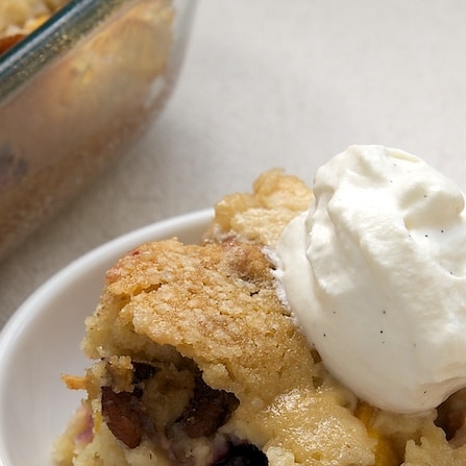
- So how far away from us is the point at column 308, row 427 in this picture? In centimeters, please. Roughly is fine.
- 30 centimeters
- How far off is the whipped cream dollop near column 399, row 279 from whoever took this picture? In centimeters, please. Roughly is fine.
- 29 centimeters
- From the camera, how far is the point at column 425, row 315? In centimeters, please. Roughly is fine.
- 29 centimeters
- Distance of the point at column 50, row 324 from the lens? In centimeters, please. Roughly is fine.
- 36 centimeters
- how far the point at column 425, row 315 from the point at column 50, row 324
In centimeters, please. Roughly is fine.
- 10 centimeters
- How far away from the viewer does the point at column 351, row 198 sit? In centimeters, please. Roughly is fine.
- 30 centimeters
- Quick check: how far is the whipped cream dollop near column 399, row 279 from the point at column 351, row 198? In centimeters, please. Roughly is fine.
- 2 centimeters
